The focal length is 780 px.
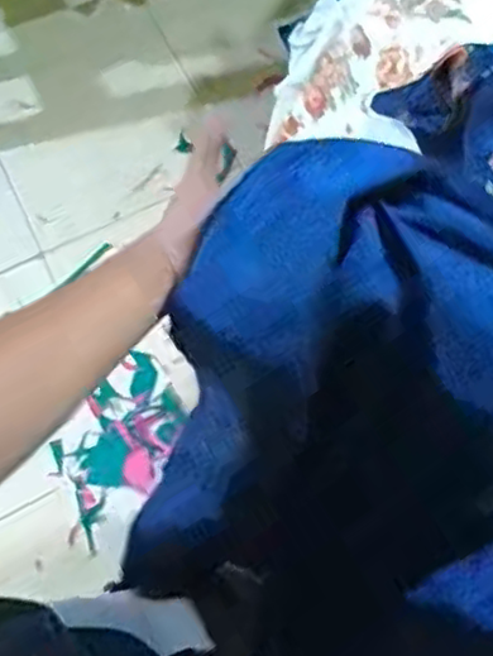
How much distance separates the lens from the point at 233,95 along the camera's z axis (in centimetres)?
155.0

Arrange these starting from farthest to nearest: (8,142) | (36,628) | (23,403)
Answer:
(8,142), (23,403), (36,628)

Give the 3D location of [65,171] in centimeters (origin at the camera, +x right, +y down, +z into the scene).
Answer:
(-35.3, -31.0, 154.7)

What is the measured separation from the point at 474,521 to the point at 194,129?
1110 mm

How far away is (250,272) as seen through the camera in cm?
48.0

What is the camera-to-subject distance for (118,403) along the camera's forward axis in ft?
4.39

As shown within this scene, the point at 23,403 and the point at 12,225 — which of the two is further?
the point at 12,225

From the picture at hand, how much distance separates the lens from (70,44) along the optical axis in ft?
5.21

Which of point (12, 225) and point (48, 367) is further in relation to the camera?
point (12, 225)

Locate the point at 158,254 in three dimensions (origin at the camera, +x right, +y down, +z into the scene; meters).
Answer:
(-0.055, -0.048, 0.504)

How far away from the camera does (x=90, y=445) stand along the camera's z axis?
1322 millimetres

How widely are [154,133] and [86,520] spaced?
0.74m

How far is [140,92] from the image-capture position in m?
1.58

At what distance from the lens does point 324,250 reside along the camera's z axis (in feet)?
1.54

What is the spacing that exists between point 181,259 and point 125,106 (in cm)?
116.8

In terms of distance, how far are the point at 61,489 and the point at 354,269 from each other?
3.087ft

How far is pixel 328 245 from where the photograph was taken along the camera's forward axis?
0.47m

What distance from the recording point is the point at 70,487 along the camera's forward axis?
1300 mm

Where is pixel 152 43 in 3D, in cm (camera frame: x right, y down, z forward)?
(-19.5, -58.9, 158.5)

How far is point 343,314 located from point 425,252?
2.53 inches

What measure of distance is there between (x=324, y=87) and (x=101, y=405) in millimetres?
646

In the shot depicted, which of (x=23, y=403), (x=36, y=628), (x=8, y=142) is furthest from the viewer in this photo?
(x=8, y=142)

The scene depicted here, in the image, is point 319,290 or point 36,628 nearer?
point 36,628
